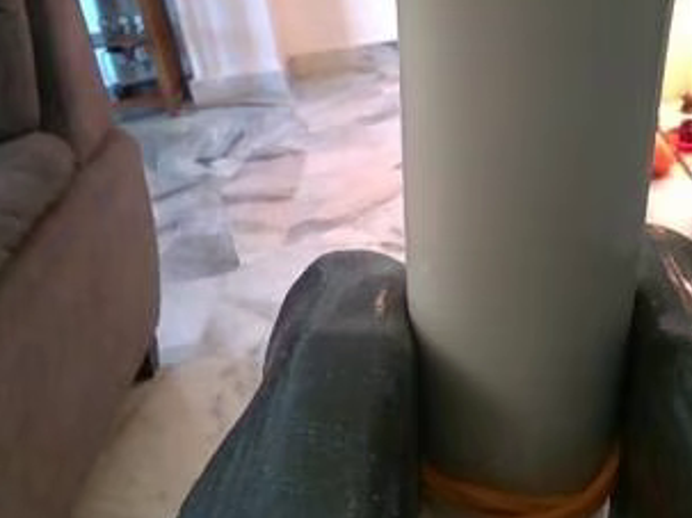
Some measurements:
The surface at [489, 455] sits eighty-two millimetres from the camera.
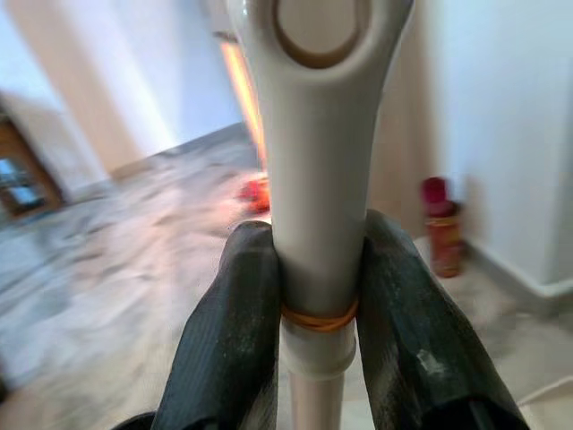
The broom handle @ [314, 178] sits sixty-six millimetres from the camera.
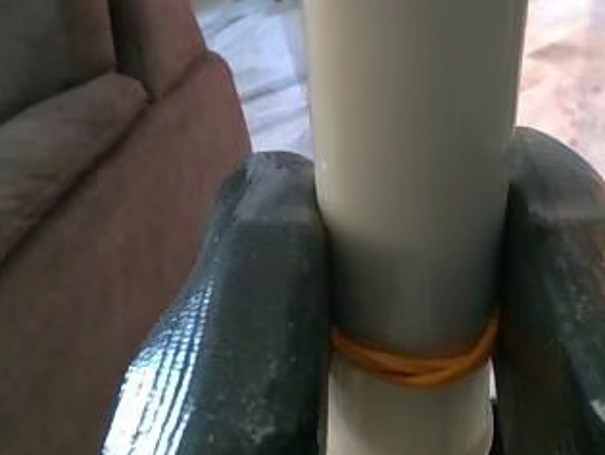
The broom handle @ [410, 118] sits sixty-nine millimetres from the camera.
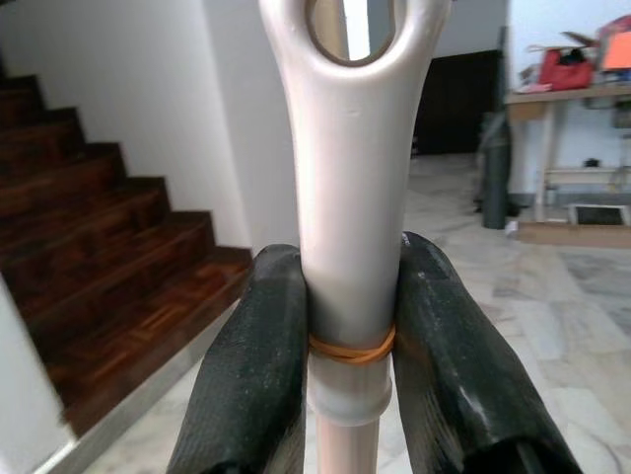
The surface at [282, 28] sits sixty-one millimetres from the camera.
